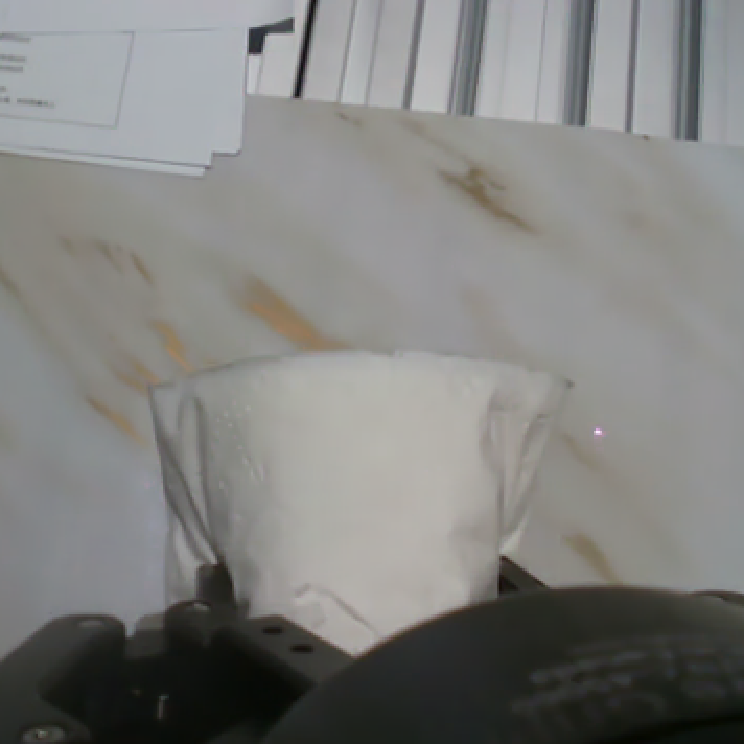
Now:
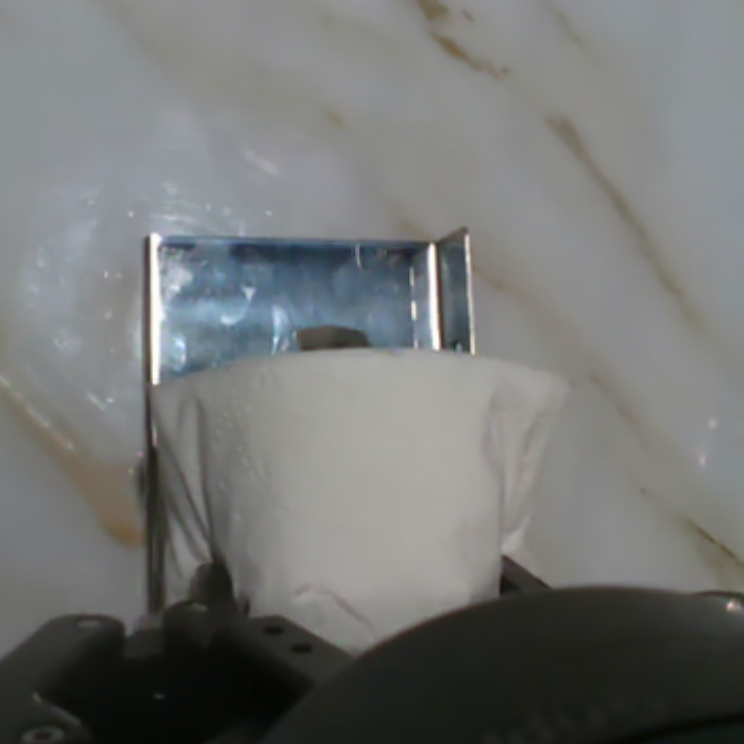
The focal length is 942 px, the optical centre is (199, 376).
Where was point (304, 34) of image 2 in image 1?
hidden
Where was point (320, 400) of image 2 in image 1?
moved
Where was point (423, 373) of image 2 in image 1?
moved
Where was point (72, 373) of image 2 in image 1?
out of view
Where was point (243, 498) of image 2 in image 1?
moved
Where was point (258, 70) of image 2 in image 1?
hidden
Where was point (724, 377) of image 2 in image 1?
out of view
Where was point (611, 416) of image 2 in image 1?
out of view
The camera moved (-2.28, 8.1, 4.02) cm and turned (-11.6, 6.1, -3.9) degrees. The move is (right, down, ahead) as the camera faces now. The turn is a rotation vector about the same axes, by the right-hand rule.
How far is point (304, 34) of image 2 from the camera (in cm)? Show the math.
In image 1: hidden, so can't triangulate
Estimated depth ≈ 31.4 cm
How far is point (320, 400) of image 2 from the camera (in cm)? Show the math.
In image 1: it moved, so can't triangulate
Estimated depth ≈ 17.7 cm
